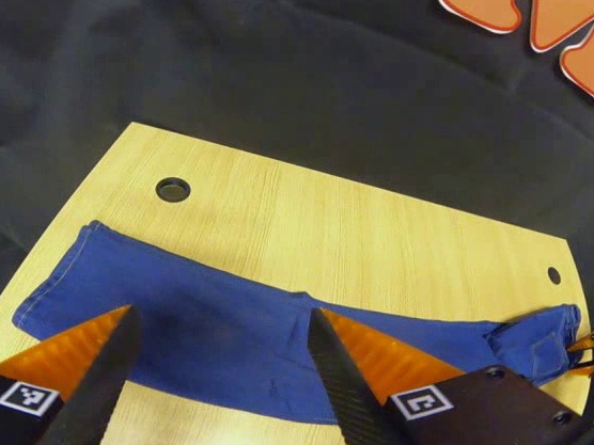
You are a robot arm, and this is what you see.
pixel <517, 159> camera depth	500 mm.
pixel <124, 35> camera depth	414 mm.
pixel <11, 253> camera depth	660 mm.
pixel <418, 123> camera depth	488 mm.
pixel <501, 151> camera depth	488 mm.
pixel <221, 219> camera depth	509 mm.
